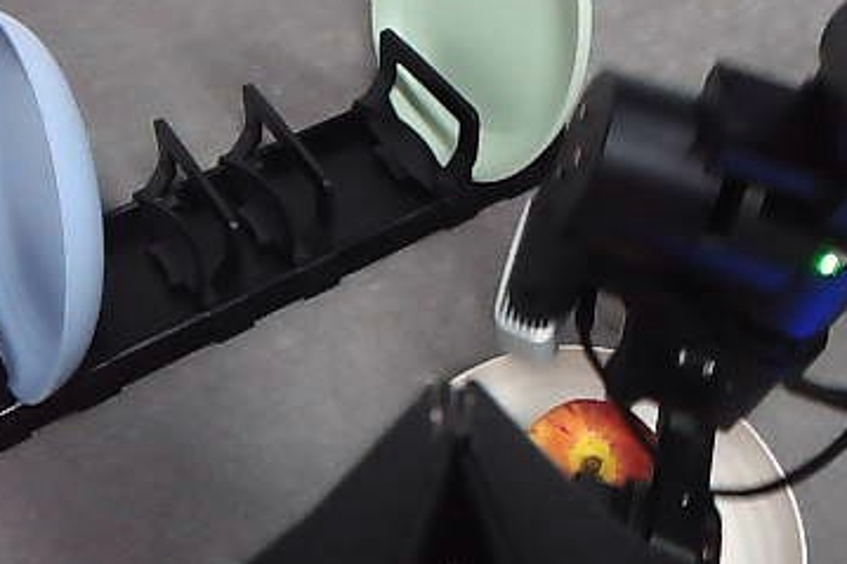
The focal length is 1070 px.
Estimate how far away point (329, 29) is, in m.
0.806
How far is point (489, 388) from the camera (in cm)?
56.0
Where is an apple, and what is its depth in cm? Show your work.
Position in the image: (591, 435)
Opposite edges: (591, 399), (591, 473)
Size in pixels = 473 − 399 = 74 px
Actual size ≈ 3.3 cm
Depth = focal length × actual size ÷ size in pixels = 1070 × 3.3 ÷ 74 = 47.7 cm
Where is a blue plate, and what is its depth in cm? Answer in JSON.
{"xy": [15, 149], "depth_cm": 56.8}
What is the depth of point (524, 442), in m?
0.111
